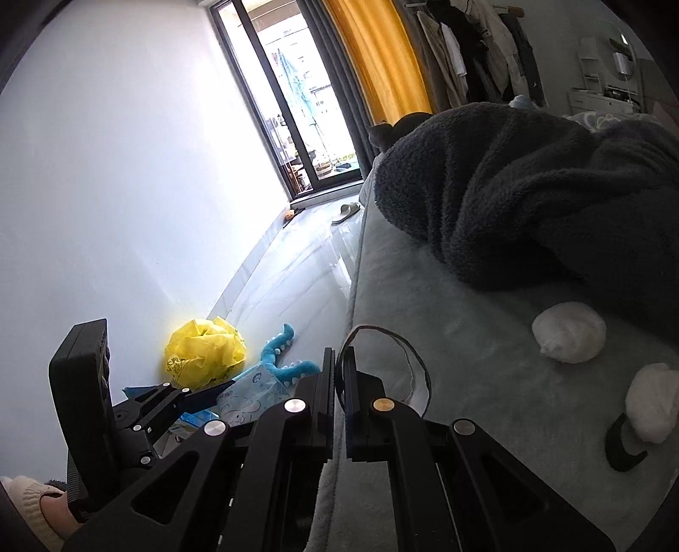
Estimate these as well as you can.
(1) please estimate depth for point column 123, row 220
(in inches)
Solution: 29.5 inches
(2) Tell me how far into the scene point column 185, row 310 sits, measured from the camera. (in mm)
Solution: 1027 millimeters
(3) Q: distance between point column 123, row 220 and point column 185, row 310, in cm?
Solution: 49.1 centimeters
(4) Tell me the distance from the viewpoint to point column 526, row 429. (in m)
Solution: 0.133 meters
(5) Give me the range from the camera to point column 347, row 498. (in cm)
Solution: 14.6 centimeters
